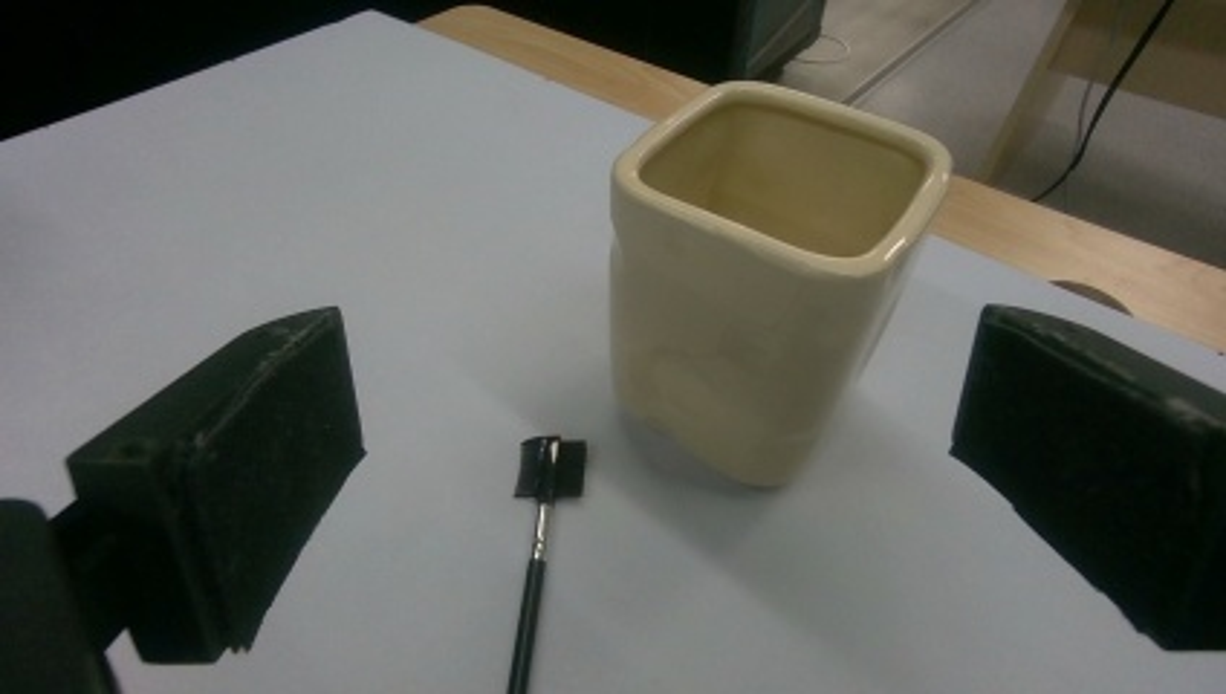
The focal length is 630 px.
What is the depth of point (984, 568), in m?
0.21
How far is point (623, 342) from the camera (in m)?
0.21
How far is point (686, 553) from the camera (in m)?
0.21
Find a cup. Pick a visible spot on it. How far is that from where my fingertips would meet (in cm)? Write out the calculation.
Where the fingertips would meet: at (661, 383), depth: about 11.2 cm
Cup: at (767, 290), depth: about 15.9 cm
Forward = object depth - fingertip depth = 15.9 - 11.2 = 4.7 cm
Right of the fingertips: about 3.0 cm
Down from the fingertips: about -2.1 cm
Straight-line distance = sqrt(forward^2 + right^2 + down^2) = sqrt(4.7^2 + 3.0^2 + (-2.1)^2) = 6.0 cm
